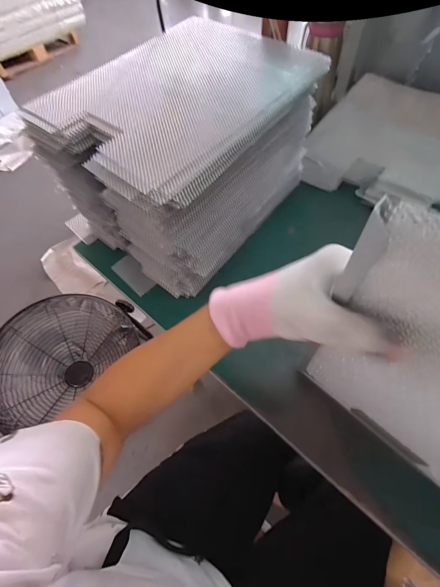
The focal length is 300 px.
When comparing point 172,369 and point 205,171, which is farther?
point 205,171

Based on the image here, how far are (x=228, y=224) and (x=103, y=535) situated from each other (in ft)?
1.503

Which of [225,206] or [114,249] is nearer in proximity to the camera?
[225,206]

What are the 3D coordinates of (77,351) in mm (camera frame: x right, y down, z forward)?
(-427, 174, 899)

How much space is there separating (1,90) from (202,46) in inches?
72.64

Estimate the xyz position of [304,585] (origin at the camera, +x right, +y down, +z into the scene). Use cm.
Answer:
(12.9, 44.8, 46.0)

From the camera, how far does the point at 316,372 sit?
40.9cm

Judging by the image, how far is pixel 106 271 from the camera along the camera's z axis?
0.532m

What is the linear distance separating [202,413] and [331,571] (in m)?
0.582

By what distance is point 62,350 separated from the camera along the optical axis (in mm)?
858

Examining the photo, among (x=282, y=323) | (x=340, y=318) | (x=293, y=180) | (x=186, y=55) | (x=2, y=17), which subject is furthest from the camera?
(x=2, y=17)

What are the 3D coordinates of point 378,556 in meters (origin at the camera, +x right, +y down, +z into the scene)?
(0.249, 0.412, 0.470)

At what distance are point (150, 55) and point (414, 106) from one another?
54.9 cm

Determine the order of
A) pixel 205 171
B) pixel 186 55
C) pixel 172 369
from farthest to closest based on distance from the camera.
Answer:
pixel 186 55, pixel 205 171, pixel 172 369

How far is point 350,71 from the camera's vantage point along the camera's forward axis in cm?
70.9

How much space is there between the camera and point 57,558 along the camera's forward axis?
20.0cm

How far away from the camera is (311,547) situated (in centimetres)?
48.8

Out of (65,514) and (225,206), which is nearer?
(65,514)

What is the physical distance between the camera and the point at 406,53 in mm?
689

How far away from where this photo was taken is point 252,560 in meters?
0.485

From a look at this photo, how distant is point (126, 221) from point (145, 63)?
255mm

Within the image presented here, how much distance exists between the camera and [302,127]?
0.482m

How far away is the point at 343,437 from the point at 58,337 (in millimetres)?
781
